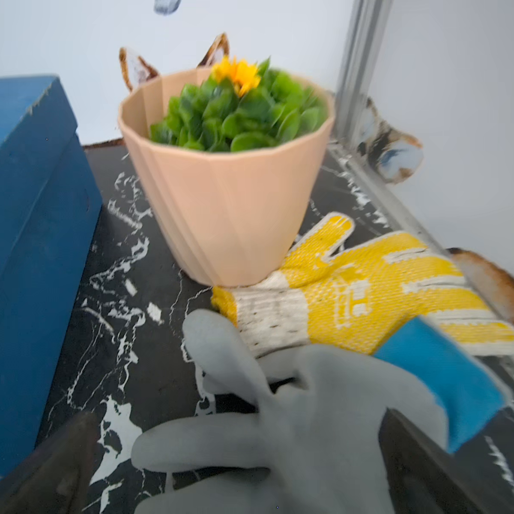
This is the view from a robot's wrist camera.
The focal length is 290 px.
Query: How far sideways must you move the gripper to be aligned with the peach flower pot at 229,202 (meters)?
Result: Left by 0.007 meters
Query: If I want the fingers aimed exactly at the grey glove at 303,446, how do I shift them without going forward (meters)?
Result: Right by 0.032 meters, down by 0.055 meters
Query: Right or left: which way to slide the gripper toward the yellow glove at 341,300?
Result: Right
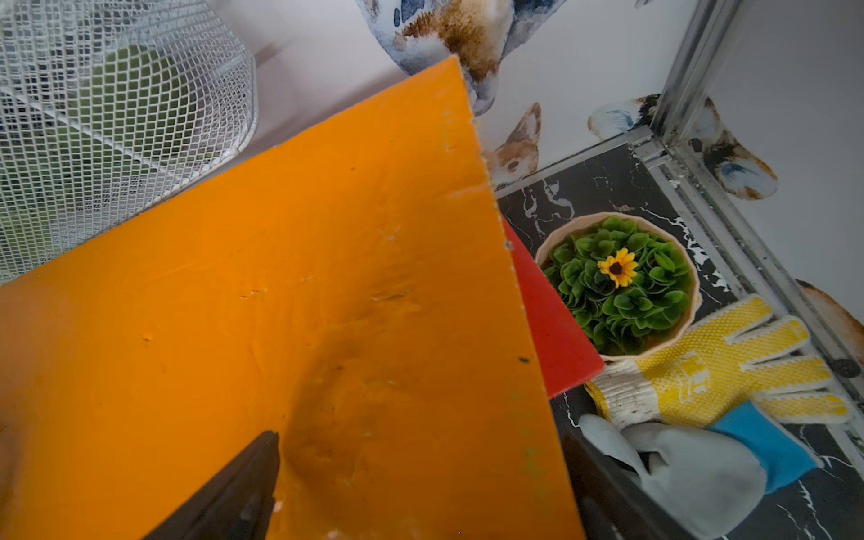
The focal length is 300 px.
Query: How far sideways must you move the gripper to be aligned with the yellow glove at 721,368 (meters)?
Result: Right by 0.318 meters
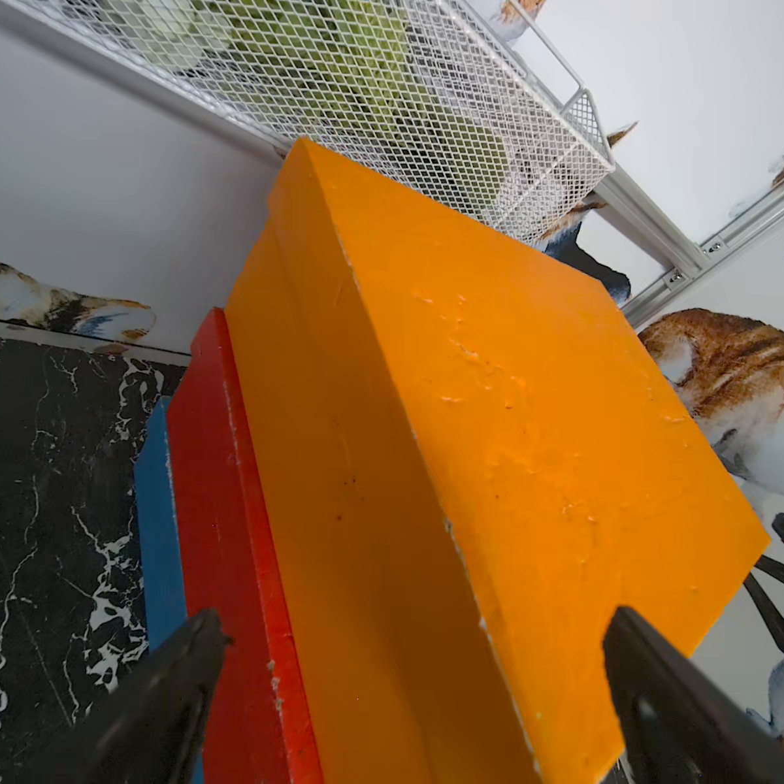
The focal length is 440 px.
Query: How far sideways must you move the gripper to be aligned with the orange box at 499,488 (meters)?
Result: Right by 0.028 meters
